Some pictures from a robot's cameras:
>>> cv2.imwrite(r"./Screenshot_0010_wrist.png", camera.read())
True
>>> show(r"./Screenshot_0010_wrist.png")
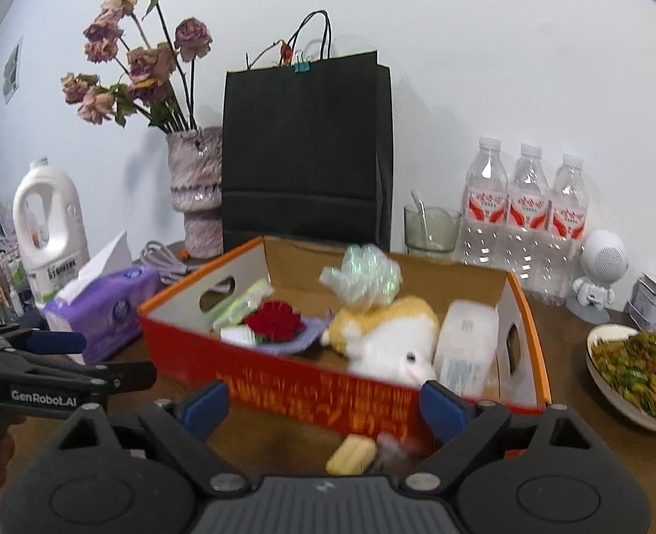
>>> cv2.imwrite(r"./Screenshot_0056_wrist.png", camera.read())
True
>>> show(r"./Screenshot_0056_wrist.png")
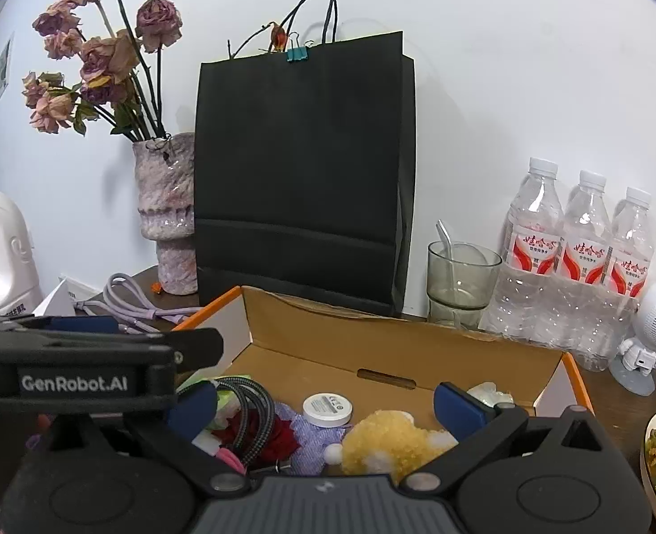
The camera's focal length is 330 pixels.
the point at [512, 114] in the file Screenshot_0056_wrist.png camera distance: 31.5 cm
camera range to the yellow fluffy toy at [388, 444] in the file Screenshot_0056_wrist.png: 17.6 cm
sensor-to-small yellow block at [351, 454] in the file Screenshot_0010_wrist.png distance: 19.3 cm
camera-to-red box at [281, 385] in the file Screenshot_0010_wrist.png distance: 22.0 cm
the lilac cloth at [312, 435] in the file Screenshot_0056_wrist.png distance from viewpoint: 22.4 cm
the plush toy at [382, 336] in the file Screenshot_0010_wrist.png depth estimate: 23.7 cm
